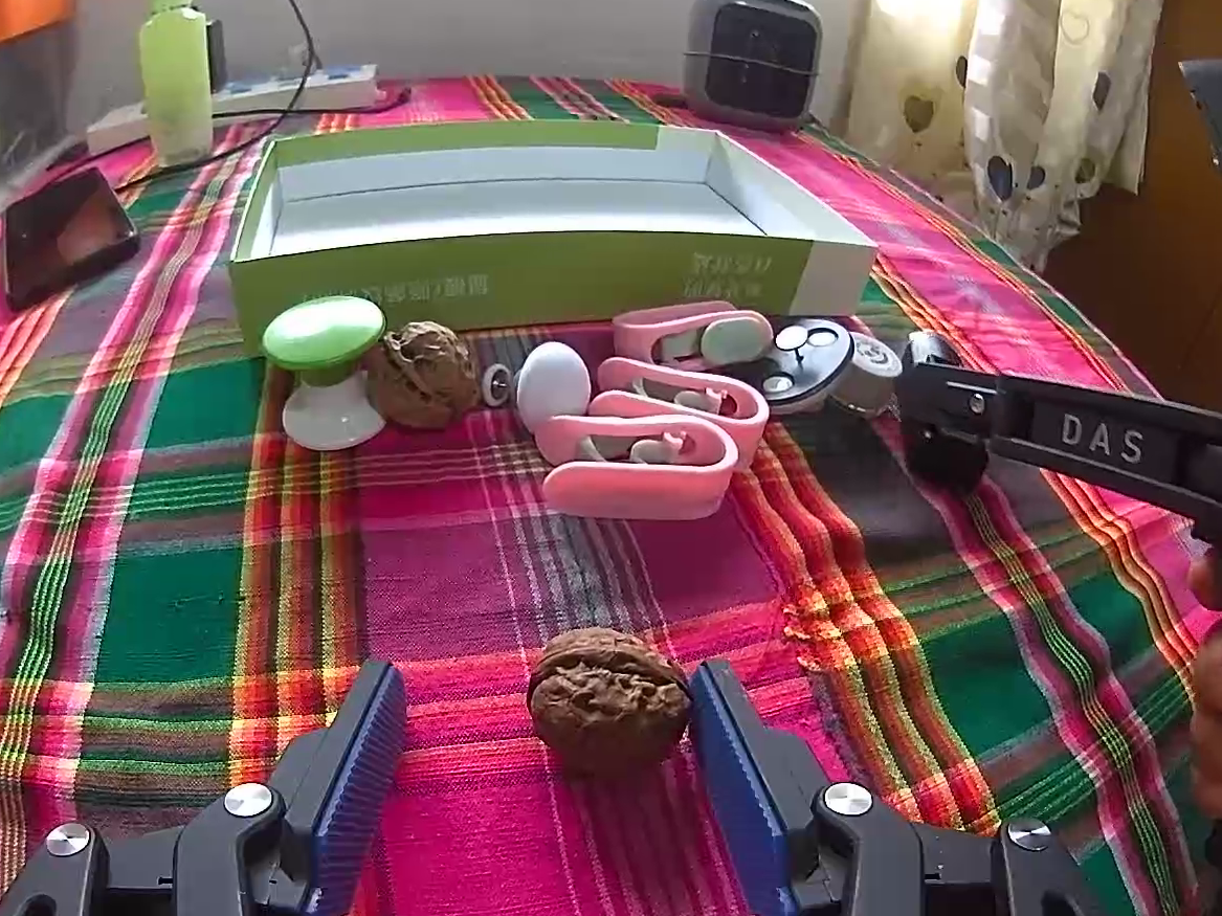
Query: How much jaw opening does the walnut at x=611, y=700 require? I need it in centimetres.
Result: 2.8 centimeters
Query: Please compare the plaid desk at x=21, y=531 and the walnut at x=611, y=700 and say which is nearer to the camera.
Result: the walnut
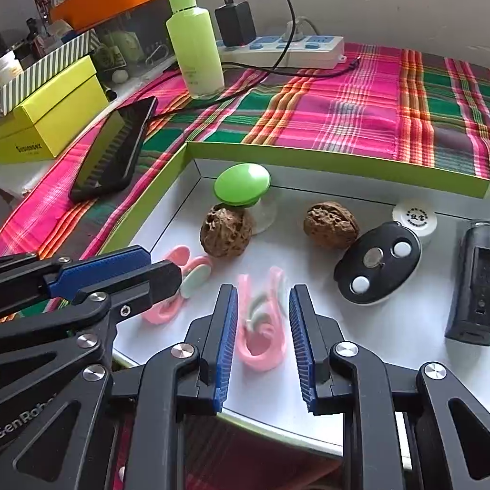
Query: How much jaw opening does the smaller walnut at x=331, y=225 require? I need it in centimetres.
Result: 3.0 centimeters
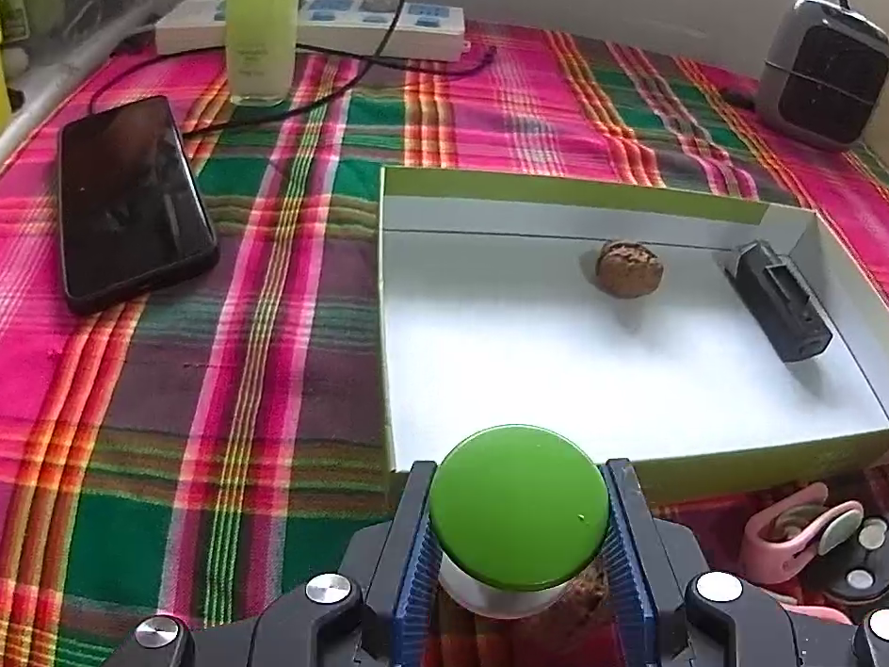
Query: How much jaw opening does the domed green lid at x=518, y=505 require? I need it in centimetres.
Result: 3.2 centimeters
